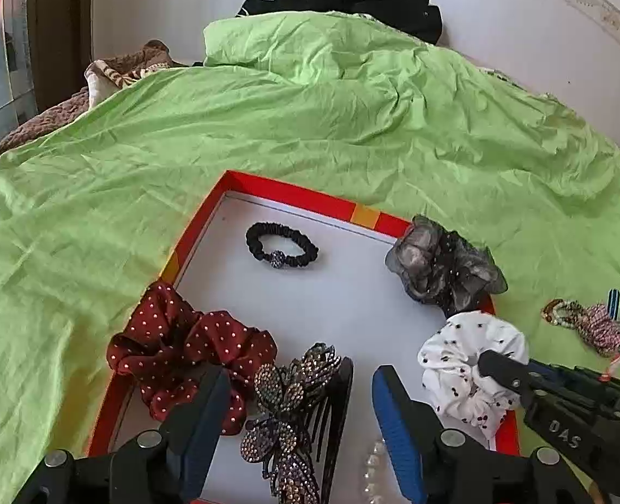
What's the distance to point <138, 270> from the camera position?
roughly 237 millimetres
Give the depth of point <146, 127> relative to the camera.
roughly 391 millimetres
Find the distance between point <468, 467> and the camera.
roughly 58 millimetres
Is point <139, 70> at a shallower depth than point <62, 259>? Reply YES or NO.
NO
